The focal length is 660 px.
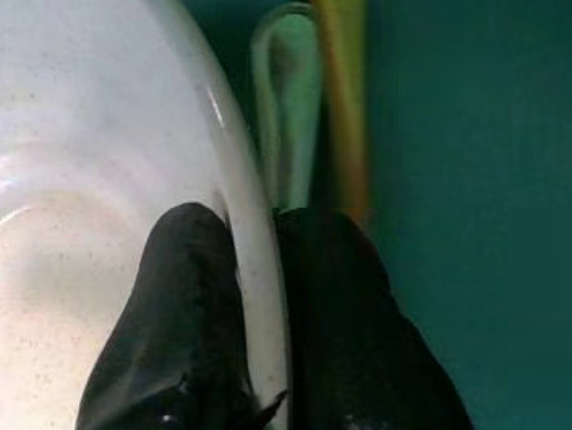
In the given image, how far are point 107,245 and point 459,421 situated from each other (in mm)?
79

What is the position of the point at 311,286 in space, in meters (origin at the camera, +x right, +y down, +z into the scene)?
(0.003, 0.008, 0.072)

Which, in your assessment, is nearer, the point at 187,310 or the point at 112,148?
the point at 187,310

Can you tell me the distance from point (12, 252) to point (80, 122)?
0.110 feet

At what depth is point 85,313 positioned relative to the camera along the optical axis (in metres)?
0.125

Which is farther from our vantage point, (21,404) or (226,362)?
(21,404)

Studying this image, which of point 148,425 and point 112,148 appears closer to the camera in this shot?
point 148,425

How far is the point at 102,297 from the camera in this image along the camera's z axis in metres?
0.124

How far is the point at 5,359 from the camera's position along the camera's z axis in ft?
0.435

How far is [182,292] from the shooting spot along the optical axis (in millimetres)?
70

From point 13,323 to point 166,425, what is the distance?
8.6cm

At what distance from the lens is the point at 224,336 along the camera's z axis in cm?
6.7

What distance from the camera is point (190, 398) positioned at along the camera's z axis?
0.061 metres

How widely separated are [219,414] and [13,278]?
8.8 centimetres

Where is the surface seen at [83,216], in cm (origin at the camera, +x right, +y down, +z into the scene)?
(-4.0, 0.0, 12.7)

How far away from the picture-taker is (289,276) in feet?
0.244

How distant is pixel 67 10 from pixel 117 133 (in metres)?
0.024

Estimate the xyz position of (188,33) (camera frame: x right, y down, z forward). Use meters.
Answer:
(-0.012, -0.022, 0.076)

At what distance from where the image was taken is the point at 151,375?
2.49 inches

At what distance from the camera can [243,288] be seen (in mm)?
70
